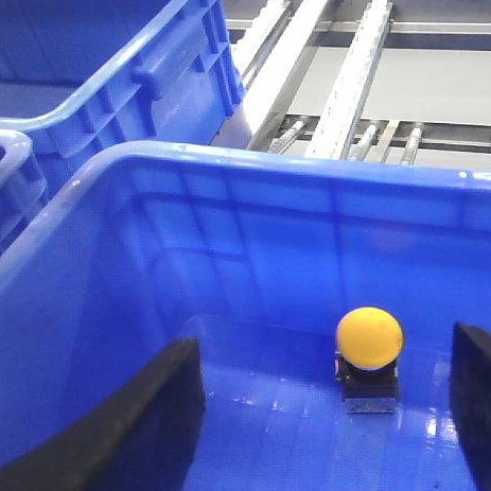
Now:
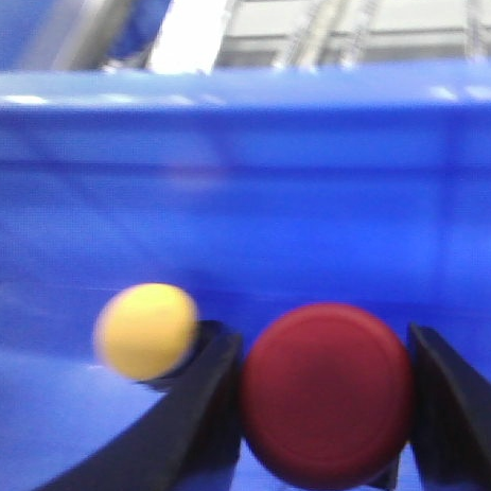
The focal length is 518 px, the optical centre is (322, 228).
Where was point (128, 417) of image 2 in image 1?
[305, 420]
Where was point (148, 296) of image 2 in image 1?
[368, 313]
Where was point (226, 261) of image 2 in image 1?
[402, 304]
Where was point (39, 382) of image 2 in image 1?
[231, 389]
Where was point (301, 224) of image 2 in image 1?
[480, 275]
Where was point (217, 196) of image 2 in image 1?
[434, 249]
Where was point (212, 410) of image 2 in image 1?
on the gripper
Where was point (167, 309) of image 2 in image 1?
[386, 323]
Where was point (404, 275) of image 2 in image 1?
out of view
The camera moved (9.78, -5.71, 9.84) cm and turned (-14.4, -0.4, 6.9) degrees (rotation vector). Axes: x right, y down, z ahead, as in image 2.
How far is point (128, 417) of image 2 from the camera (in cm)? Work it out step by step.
Same point in image 1: (305, 420)
Lens distortion: small
Corrected for the turn = (305, 420) rotated by (14.4, 0.4, -6.9) degrees = (324, 283)
Parallax in x = 324 - 128 = 196 px
Pixels from centre = 324 - 322 = 2 px
Depth = (focal length × move right - pixels from centre × move ahead) / parallax = (518 × 9.78 - 2 × 9.84) / 196 = (5066.04 - 19.68) / 196 = 5046.36 / 196 = 25.7 cm
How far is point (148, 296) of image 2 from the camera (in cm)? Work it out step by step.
Same point in image 1: (368, 313)
Lens distortion: small
Corrected for the turn = (368, 313) rotated by (14.4, 0.4, -6.9) degrees = (373, 176)
Parallax in x = 373 - 148 = 225 px
Pixels from centre = 373 - 322 = 51 px
Depth = (focal length × move right - pixels from centre × move ahead) / parallax = (518 × 9.78 - 51 × 9.84) / 225 = (5066.04 - 501.84) / 225 = 4564.2 / 225 = 20.3 cm
